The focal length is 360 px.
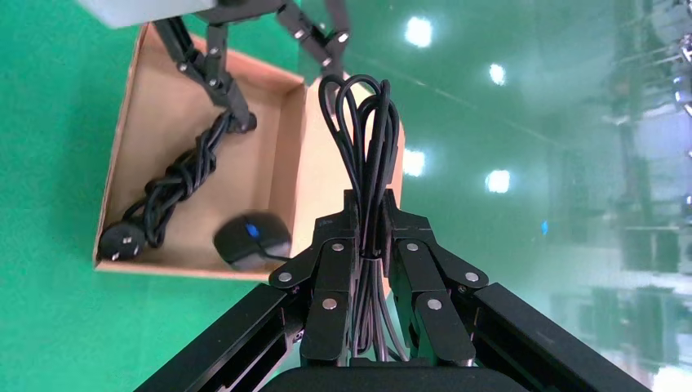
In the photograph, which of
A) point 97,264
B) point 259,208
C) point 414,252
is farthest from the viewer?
point 259,208

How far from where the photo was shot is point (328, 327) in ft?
0.271

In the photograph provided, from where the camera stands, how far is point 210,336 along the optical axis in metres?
0.081

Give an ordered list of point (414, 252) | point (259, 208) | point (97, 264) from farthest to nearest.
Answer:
point (259, 208) → point (97, 264) → point (414, 252)

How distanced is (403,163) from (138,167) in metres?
0.374

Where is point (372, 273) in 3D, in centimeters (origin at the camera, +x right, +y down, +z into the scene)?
(1.0, 3.0, 14.7)

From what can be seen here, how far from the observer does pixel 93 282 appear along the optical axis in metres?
0.323

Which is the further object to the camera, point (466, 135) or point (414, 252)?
point (466, 135)

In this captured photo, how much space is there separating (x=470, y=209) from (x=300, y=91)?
40.7 cm

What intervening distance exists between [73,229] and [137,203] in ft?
0.183

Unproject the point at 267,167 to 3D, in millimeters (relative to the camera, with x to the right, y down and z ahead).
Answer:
(-97, -39, 426)

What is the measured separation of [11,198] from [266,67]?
25.8cm

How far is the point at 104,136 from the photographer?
1.112 feet

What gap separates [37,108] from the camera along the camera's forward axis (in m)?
0.312

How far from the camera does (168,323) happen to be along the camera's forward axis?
1.166 feet

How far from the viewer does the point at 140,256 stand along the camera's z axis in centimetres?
34.1

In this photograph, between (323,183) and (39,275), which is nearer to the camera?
(39,275)

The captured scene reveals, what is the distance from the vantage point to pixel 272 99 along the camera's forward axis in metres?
0.437

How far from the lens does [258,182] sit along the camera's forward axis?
0.419 metres

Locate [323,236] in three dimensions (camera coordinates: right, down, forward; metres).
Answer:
(-0.009, 0.013, 0.123)

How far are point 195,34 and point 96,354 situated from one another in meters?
0.321

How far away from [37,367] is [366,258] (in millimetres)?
328

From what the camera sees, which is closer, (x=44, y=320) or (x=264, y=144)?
(x=44, y=320)
